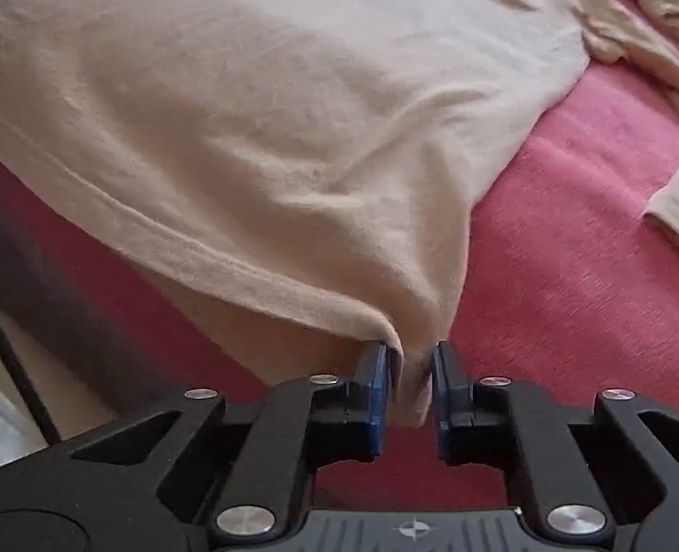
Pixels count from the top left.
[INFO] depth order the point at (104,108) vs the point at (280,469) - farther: the point at (104,108)
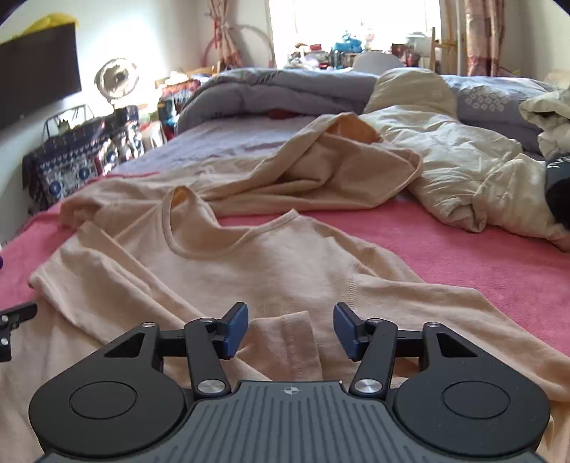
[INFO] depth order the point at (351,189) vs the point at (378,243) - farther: the point at (351,189)
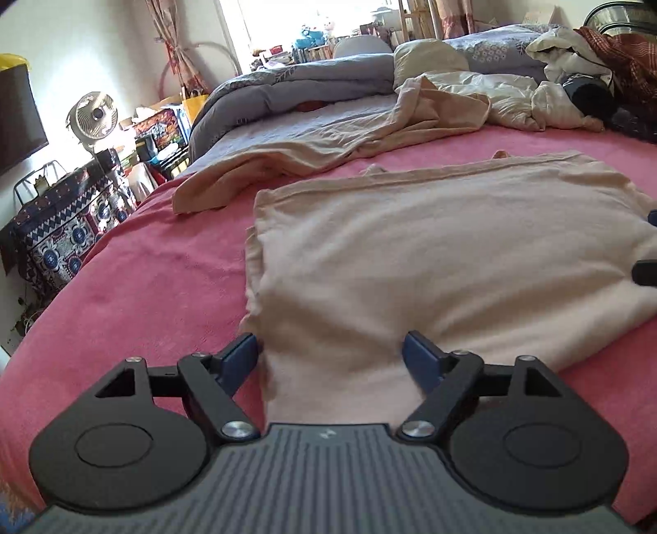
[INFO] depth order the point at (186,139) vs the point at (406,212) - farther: the point at (186,139)
